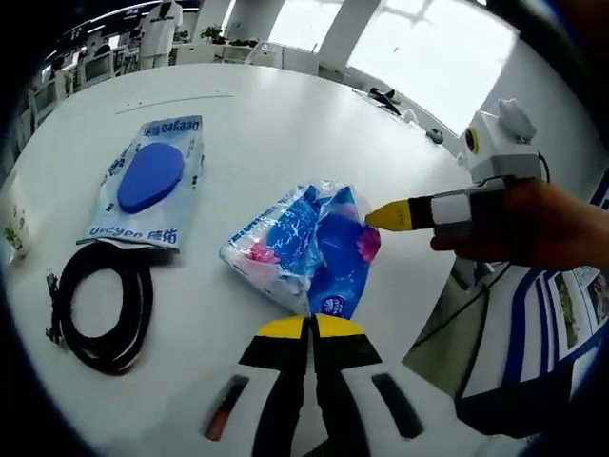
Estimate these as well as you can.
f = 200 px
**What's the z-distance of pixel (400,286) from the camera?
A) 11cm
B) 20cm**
B

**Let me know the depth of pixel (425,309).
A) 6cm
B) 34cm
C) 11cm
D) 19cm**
D

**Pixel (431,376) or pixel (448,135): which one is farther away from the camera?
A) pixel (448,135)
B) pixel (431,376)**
A

